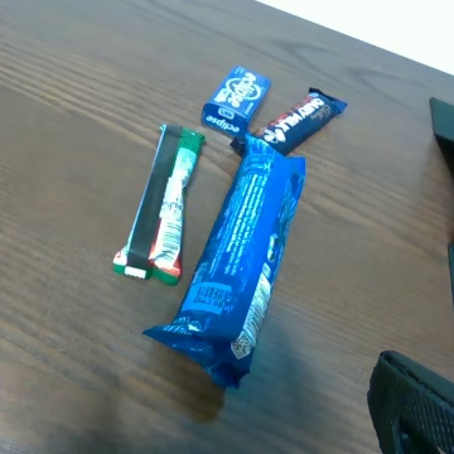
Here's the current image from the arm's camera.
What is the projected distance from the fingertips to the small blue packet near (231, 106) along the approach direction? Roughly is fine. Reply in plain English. It's 11 in.
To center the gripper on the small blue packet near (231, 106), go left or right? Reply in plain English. right
